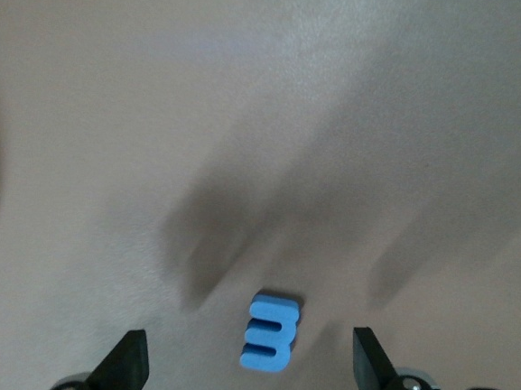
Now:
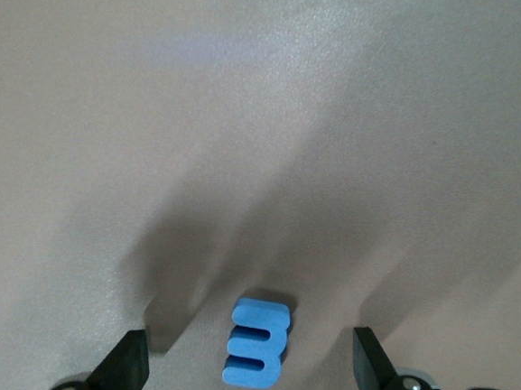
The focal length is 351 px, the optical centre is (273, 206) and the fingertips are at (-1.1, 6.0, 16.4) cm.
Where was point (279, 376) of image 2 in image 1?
[288, 361]
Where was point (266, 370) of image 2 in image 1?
[278, 357]
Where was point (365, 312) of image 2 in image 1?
[365, 308]
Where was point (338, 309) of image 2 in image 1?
[341, 305]
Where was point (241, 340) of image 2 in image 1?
[257, 330]
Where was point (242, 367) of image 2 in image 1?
[257, 354]
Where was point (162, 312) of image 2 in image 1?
[188, 301]
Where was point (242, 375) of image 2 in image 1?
[257, 360]
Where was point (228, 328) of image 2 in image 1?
[246, 319]
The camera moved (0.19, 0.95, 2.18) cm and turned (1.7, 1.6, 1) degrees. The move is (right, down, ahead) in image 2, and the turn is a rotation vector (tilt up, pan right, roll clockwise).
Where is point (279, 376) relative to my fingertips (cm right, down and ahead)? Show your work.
Match in image 1: (288, 361)
Lens distortion: small
Without the rotation = (288, 361) rotated by (-1.7, -1.6, -1) degrees = (281, 373)
Disparity in y = 373 - 376 = -3 px, too small to triangulate
Estimated depth: about 15.7 cm
Right of the camera = (x - centre x) * depth / focal length = (279 - 273) * 15.7 / 351 = 0.3 cm
Down from the camera = (y - centre y) * depth / focal length = (376 - 206) * 15.7 / 351 = 7.6 cm
Offset = (right, down, depth) - fingertips = (0.3, 7.6, 15.7) - (-1.1, 6.0, 16.4) = (1.4, 1.6, -0.7) cm
Between the fingers? maybe
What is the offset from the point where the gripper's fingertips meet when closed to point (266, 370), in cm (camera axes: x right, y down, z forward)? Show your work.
Match in image 1: (278, 357)
Lens distortion: small
Without the rotation = (278, 357) rotated by (-1.7, -1.6, -1) degrees = (271, 369)
Disparity in x = 271 - 266 = 5 px, too small to triangulate
Estimated depth: about 14.8 cm
Right of the camera = (x - centre x) * depth / focal length = (266 - 273) * 14.8 / 351 = -0.3 cm
Down from the camera = (y - centre y) * depth / focal length = (370 - 206) * 14.8 / 351 = 6.9 cm
Offset = (right, down, depth) - fingertips = (-0.3, 6.9, 14.8) - (-1.1, 6.0, 16.4) = (0.8, 0.9, -1.6) cm
Between the fingers? yes
